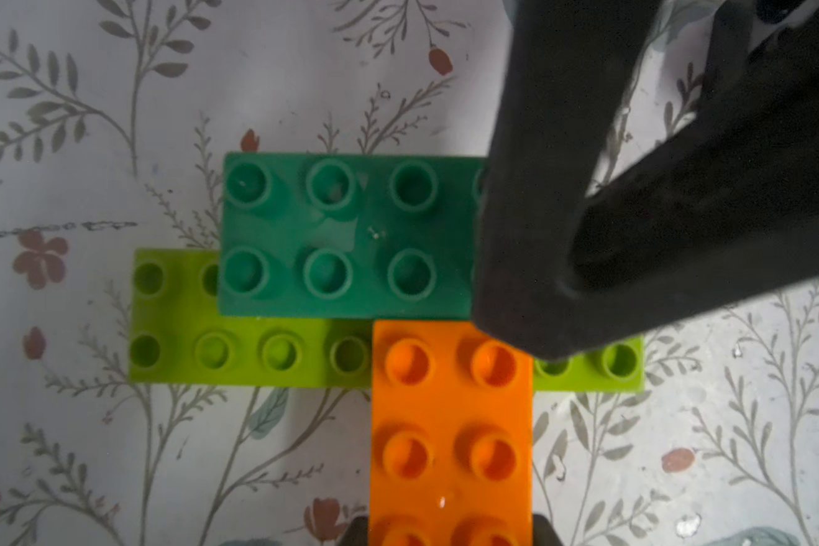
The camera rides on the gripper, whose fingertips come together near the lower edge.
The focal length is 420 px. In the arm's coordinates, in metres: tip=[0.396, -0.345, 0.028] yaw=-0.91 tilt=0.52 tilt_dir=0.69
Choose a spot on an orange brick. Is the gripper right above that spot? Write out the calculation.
Orange brick: at (448, 448)
Where the gripper would land: (456, 535)
Gap right in the picture: about -0.001 m
Gap up in the picture: about 0.023 m
Picture right, in the arm's axes = (cos(yaw), sin(yaw)) = (cos(-0.91), sin(-0.91)) = (0.614, -0.790)
Picture up, in the arm's axes = (-sin(yaw), cos(yaw)) = (0.790, 0.614)
Move = gap right * picture right + gap up * picture up = -0.001 * (0.614, -0.790) + 0.023 * (0.790, 0.614) = (0.018, 0.015) m
New position = tip + move = (0.396, -0.345) + (0.018, 0.015) = (0.414, -0.330) m
Distance to move = sqrt(0.018^2 + 0.015^2) = 0.023 m
Lined up (within 0.02 m)? 0.023 >= 0.02, so no
